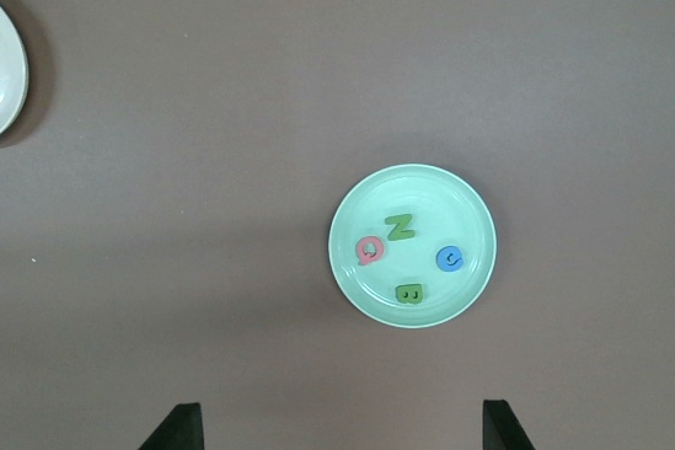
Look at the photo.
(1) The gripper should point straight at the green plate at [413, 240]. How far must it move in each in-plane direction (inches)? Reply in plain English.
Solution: I'd say 2.5 in to the right and 0.3 in up.
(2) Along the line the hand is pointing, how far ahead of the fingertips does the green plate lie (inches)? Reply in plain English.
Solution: Around 16.7 in to go.
